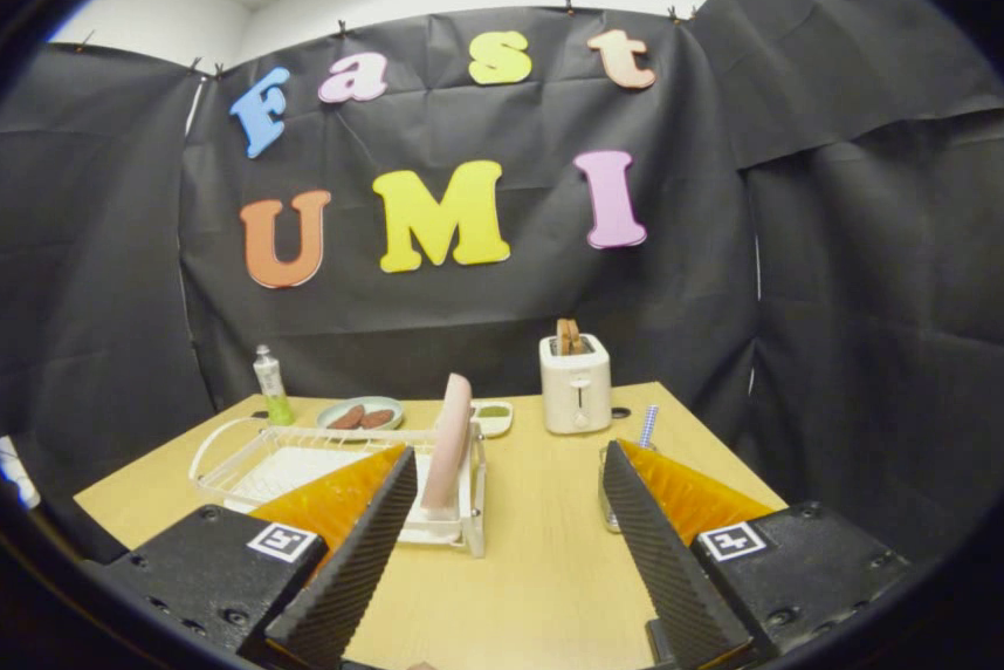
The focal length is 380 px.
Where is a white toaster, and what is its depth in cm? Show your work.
Pixel: (575, 385)
Edge pixels: (542, 386), (610, 381)
Size in pixels = √((610 − 542)² + (386 − 381)²) = 68 px
Actual size ≈ 12.3 cm
Distance = focal length × actual size ÷ size in pixels = 380 × 12.3 ÷ 68 = 68.7 cm
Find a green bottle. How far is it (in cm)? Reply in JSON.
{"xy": [272, 385], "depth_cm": 68.7}
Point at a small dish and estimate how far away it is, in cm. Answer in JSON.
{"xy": [493, 415], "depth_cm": 76.1}
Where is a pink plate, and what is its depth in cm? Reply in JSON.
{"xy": [453, 438], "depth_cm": 36.3}
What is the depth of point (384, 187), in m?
0.94
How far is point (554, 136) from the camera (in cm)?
94.1
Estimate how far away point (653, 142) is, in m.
0.92
